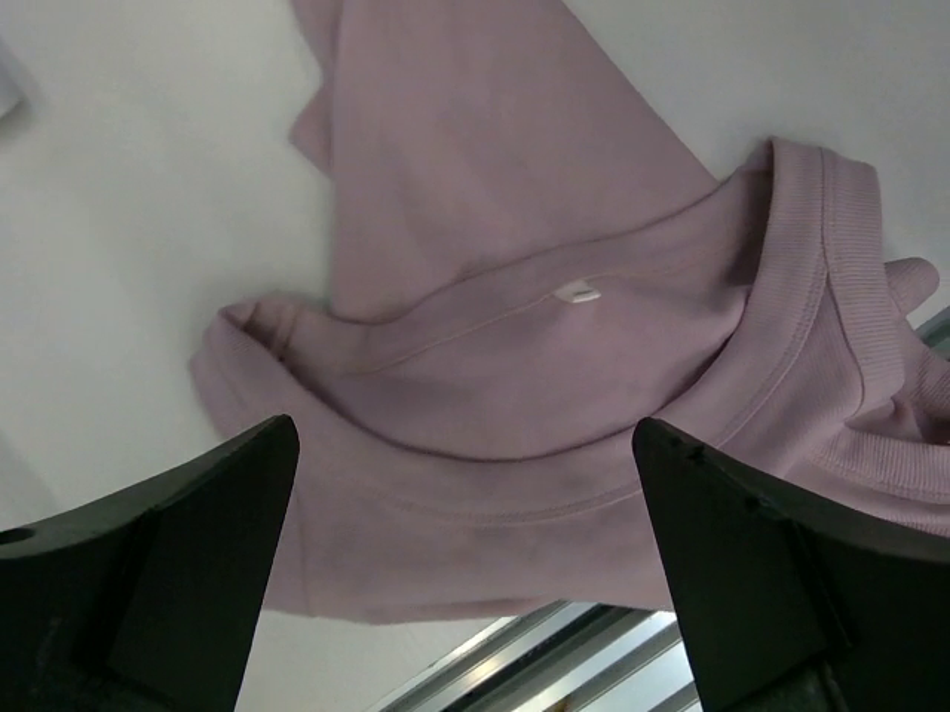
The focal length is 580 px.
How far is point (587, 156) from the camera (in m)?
0.249
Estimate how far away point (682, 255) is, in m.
0.247
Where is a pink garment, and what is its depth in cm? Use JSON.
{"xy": [466, 404], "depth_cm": 22.1}
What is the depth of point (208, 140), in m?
0.245
